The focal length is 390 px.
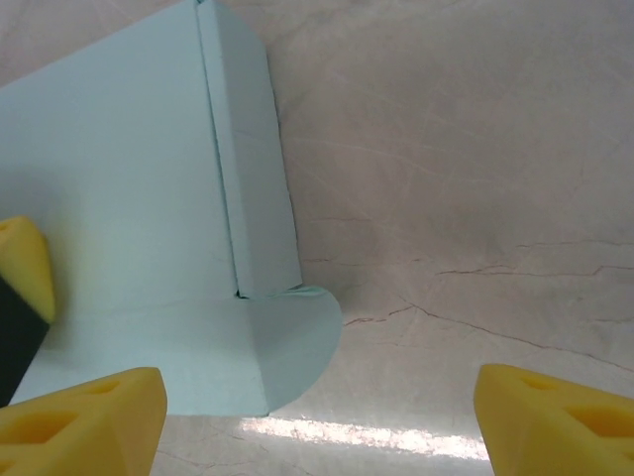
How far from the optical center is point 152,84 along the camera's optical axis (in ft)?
0.445

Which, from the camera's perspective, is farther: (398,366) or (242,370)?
(398,366)

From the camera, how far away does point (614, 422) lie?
69 mm

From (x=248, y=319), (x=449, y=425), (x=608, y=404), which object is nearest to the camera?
(x=608, y=404)

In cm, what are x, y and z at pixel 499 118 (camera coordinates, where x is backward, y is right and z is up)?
(-13.5, 6.5, 4.2)

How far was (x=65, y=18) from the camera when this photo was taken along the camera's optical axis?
0.208m

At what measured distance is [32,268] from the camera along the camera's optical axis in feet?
0.440

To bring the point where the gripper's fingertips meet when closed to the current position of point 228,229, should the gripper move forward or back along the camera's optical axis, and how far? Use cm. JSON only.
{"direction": "forward", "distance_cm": 3.2}

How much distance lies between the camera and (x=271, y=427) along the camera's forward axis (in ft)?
0.556

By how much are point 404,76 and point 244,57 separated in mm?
60

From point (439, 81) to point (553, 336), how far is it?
9.8 centimetres

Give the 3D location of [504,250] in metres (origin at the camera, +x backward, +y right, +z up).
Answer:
(-0.135, 0.067, -0.004)

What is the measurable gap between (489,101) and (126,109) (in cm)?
13.0

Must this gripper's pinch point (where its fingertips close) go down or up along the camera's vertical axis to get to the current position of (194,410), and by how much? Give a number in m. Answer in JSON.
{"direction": "down", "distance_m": 0.022}

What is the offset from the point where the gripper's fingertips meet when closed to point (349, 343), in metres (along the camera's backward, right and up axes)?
(-0.063, 0.013, -0.007)

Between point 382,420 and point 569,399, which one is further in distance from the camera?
point 382,420

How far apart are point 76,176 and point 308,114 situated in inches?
3.72

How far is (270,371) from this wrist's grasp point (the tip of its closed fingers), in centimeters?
3.7

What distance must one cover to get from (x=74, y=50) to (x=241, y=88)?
13.2 centimetres

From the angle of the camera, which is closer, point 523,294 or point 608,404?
point 608,404

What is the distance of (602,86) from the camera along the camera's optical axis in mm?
124

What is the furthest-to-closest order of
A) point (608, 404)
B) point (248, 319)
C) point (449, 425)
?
point (449, 425)
point (248, 319)
point (608, 404)

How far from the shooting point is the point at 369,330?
0.153 m

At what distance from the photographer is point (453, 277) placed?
0.142 metres

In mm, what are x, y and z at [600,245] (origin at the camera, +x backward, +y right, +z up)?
(-125, 94, -2)

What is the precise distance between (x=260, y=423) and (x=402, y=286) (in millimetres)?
89

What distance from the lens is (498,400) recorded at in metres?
0.082
